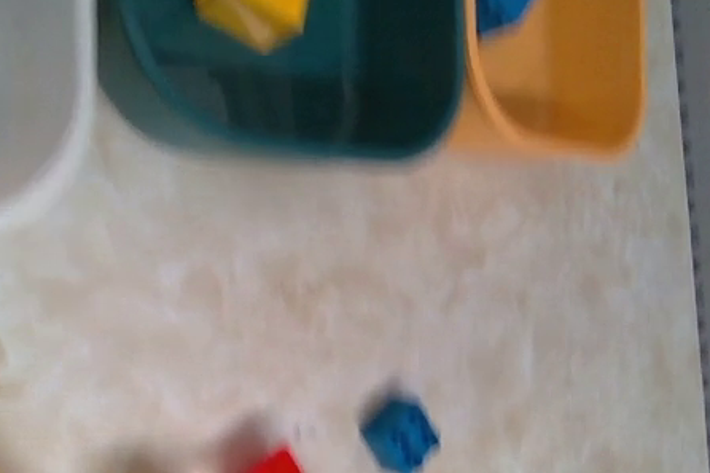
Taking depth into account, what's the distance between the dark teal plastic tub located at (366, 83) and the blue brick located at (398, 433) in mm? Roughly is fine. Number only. 183
